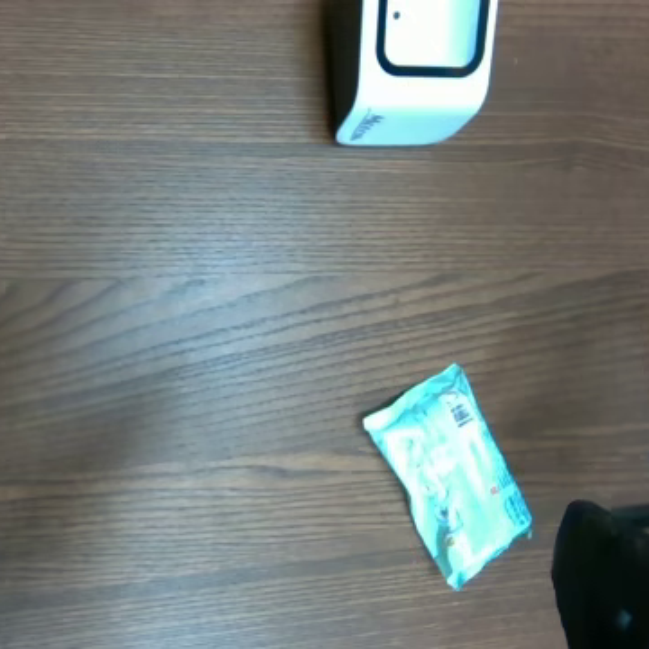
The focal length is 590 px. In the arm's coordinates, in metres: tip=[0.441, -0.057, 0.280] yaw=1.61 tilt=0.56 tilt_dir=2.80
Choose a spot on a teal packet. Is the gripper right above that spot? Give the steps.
Teal packet: at (429, 433)
Spot straight below the gripper: (135, 404)
Error right in the picture ~ 0.202 m
Error up in the picture ~ -0.020 m
Picture right, in the arm's axes = (cos(yaw), sin(yaw)) = (cos(1.61), sin(1.61)) = (-0.039, 0.999)
Picture up, in the arm's axes = (-sin(yaw), cos(yaw)) = (-0.999, -0.039)
Move = error right * picture right + error up * picture up = 0.202 * (-0.039, 0.999) + (-0.020) * (-0.999, -0.039) = (0.012, 0.203) m
Target = tip + move = (0.441, -0.057) + (0.012, 0.203) = (0.453, 0.146) m
Distance to move = sqrt(0.012**2 + 0.203**2) = 0.203 m
Lined up (within 0.02 m)? 0.203 >= 0.02, so no
